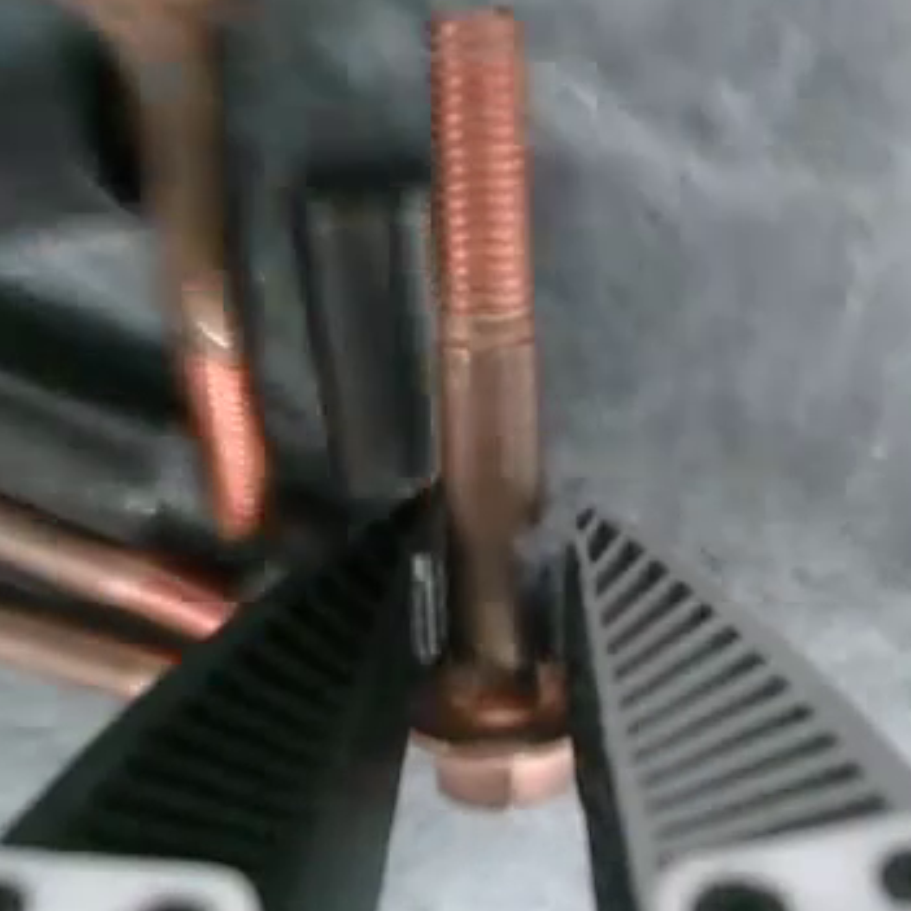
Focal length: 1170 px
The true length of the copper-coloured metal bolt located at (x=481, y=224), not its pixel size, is 69mm.
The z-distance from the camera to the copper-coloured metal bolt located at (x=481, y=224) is 118mm.
